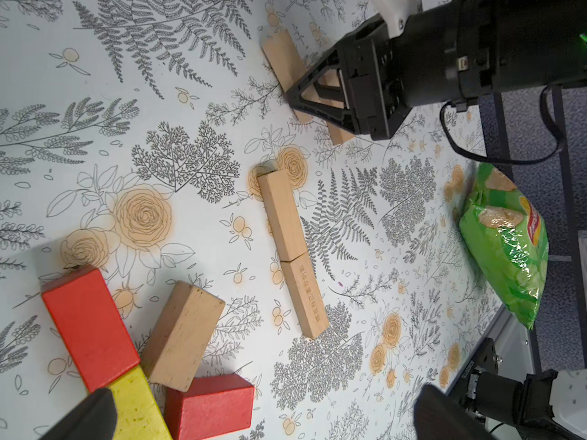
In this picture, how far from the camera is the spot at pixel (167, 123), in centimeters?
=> Roughly 22 centimeters.
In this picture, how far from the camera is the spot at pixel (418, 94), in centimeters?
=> About 23 centimeters from the camera.
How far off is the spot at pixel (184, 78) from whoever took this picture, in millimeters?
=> Estimated at 230 millimeters.
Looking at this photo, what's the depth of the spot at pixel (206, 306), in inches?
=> Its depth is about 8 inches.
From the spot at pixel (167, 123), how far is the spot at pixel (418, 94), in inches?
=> Straight line: 7 inches.
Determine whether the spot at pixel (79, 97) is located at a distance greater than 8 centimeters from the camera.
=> Yes.
